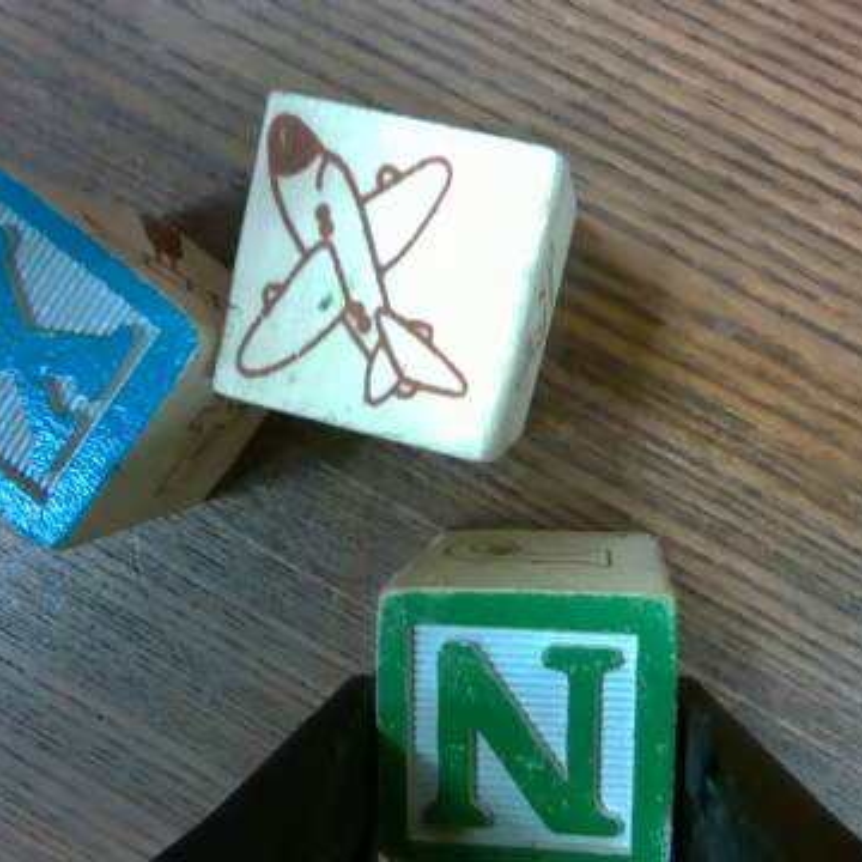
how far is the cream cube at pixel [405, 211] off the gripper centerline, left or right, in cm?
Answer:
Approximately 1.1 cm left.
